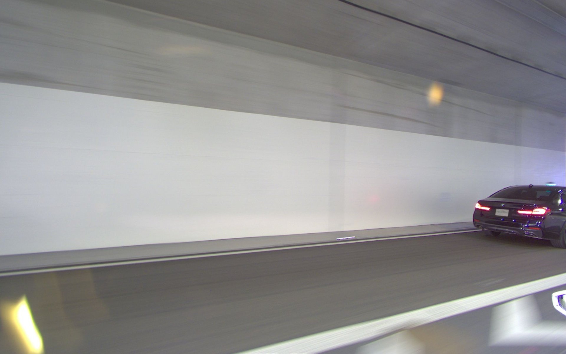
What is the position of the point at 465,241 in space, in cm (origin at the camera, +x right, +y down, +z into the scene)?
(469, 155, 756)

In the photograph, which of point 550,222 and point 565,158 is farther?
point 565,158

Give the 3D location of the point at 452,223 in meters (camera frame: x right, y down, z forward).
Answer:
(5.97, 1.52, 10.34)

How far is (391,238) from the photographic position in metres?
7.73

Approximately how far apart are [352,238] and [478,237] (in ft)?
11.9

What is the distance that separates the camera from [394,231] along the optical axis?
340 inches

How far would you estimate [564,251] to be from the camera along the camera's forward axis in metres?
6.07

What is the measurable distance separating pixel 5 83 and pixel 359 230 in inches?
339

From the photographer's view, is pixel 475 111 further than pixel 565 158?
No

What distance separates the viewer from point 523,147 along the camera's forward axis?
511 inches

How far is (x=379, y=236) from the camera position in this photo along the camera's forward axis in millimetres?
7782

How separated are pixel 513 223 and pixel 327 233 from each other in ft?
13.9

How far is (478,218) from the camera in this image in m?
7.25

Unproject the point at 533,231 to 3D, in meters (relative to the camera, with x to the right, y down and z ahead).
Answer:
(5.54, 1.12, 6.48)

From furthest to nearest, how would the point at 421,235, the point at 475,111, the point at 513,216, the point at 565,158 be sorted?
the point at 565,158, the point at 475,111, the point at 421,235, the point at 513,216

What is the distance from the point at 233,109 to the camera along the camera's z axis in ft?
23.3

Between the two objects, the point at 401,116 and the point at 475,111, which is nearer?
the point at 401,116

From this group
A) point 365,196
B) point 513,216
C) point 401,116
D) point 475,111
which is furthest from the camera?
point 475,111

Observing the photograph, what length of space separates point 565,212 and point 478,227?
196 cm

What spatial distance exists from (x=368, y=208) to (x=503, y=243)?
3.40m

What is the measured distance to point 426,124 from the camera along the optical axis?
10.1m

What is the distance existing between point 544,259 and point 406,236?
287cm

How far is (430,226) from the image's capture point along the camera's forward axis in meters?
9.68
